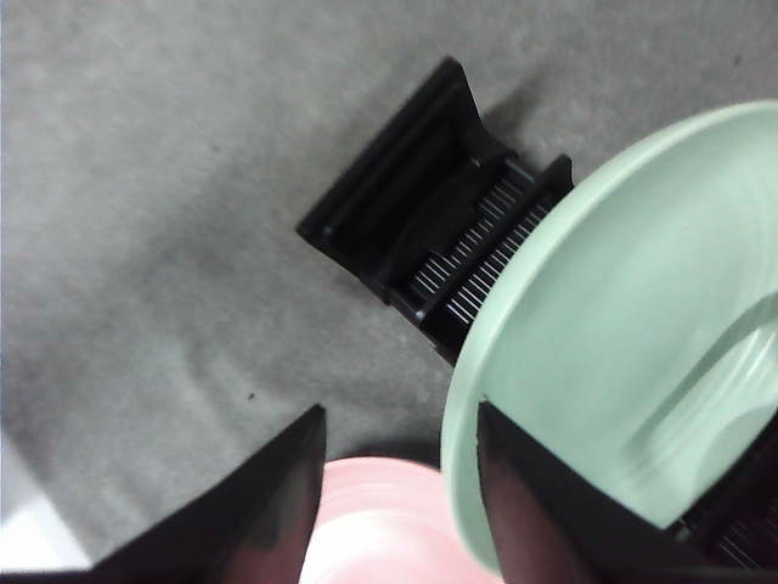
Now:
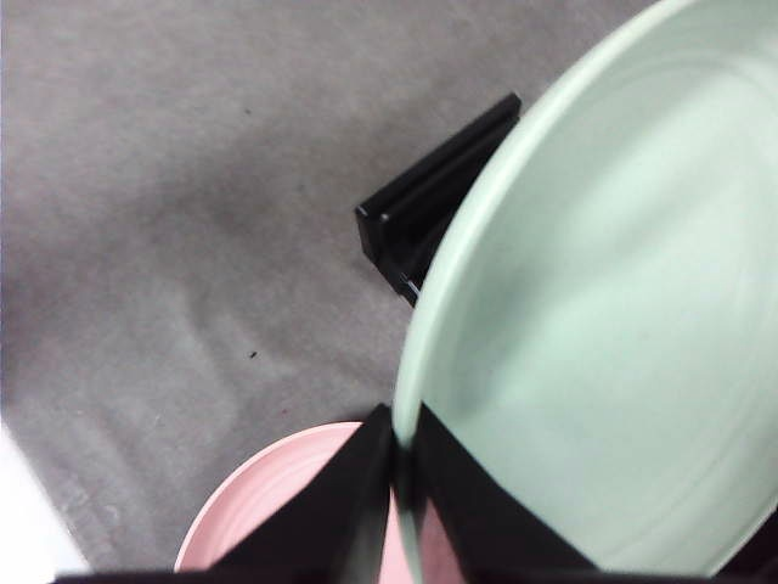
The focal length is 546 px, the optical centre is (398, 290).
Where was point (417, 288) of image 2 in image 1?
[401, 298]
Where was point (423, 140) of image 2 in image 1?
hidden
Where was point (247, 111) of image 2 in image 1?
[215, 148]
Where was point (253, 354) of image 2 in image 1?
[251, 396]
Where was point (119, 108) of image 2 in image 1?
[104, 177]
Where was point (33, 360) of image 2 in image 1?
[62, 434]
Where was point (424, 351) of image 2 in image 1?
moved
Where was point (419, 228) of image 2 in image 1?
[383, 229]
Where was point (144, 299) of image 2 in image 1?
[146, 358]
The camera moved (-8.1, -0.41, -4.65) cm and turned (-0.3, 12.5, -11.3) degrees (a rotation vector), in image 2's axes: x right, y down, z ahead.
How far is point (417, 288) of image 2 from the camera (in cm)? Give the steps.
In image 1: (401, 298)
Lens distortion: small
Corrected for the turn = (401, 298) rotated by (0.3, -12.5, 11.3) degrees = (279, 284)
Parallax in x = 279 - 417 = -138 px
Pixels from centre = 279 - 398 = -119 px
Depth = (focal length × move right - pixels from centre × move ahead) / parallax = (546 × (-8.1) - (-119) × (-4.65)) / (-138) = (-4422.6 - 553.35) / (-138) = -4975.95 / (-138) = 36.1 cm
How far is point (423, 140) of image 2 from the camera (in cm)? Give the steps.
In image 1: hidden, so can't triangulate
Depth by eye ≈ 40.5 cm
